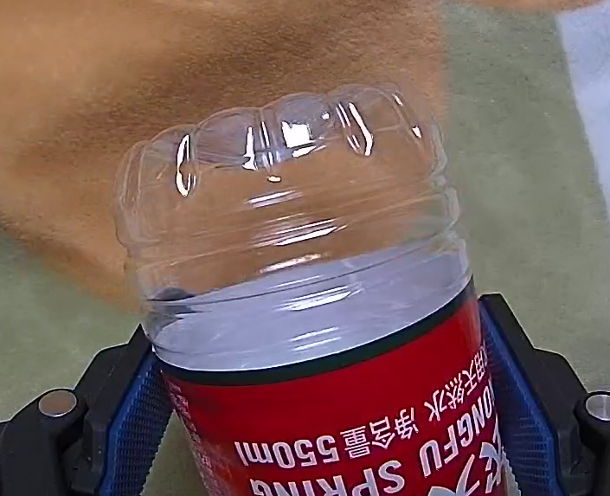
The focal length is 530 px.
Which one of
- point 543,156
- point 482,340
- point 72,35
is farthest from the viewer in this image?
point 543,156

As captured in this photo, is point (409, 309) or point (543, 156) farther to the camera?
point (543, 156)

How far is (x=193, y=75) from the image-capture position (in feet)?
0.426

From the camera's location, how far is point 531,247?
15.0 centimetres

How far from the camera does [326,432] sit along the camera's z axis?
0.230 ft

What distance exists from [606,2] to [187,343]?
0.163 metres

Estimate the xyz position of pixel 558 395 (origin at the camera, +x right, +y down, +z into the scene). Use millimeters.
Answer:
(41, 25, 78)

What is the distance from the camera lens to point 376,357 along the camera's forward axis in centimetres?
7.1

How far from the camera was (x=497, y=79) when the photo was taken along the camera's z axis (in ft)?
0.473

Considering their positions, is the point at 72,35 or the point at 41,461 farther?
the point at 72,35

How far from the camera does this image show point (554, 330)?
0.153 metres

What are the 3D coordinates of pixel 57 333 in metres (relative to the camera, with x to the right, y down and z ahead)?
(-0.066, 0.025, 0.131)

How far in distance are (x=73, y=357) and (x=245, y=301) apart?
0.276 feet

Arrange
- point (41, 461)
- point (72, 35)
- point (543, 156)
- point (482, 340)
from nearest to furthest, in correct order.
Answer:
point (41, 461) → point (482, 340) → point (72, 35) → point (543, 156)

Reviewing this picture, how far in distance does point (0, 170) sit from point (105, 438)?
0.083 meters

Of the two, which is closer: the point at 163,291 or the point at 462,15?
the point at 163,291

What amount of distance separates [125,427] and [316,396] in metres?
0.033

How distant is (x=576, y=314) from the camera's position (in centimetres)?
15.4

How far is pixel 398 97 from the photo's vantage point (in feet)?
0.455

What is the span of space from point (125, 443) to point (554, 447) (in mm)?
66

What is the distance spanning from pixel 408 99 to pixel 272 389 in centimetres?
9.8

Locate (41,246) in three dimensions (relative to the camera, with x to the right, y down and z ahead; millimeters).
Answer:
(-69, 1, 128)

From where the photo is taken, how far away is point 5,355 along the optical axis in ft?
0.422
